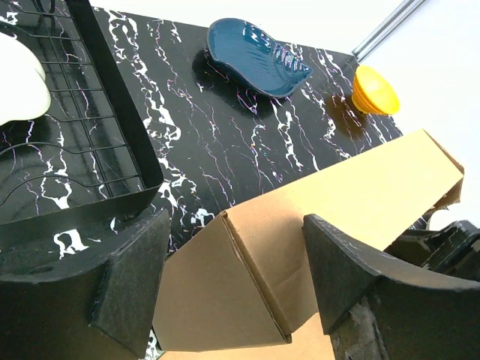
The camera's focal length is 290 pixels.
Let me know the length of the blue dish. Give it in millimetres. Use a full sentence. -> The length of the blue dish is about 170 millimetres.
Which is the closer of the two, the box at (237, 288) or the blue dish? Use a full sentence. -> In the depth comparison of the box at (237, 288) and the blue dish, the closer one is the box.
